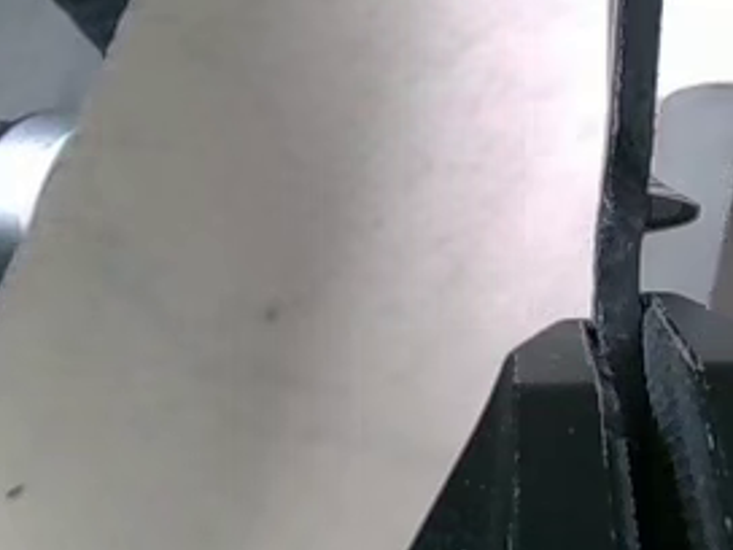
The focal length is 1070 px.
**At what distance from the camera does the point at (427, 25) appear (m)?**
~0.221 meters

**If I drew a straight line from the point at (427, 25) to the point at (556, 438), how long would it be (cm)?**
~16.3 centimeters

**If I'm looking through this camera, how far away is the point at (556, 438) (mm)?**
~70 millimeters

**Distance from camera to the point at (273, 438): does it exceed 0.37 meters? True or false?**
False

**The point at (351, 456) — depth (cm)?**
~18.7 centimeters

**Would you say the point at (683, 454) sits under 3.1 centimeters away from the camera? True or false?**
False

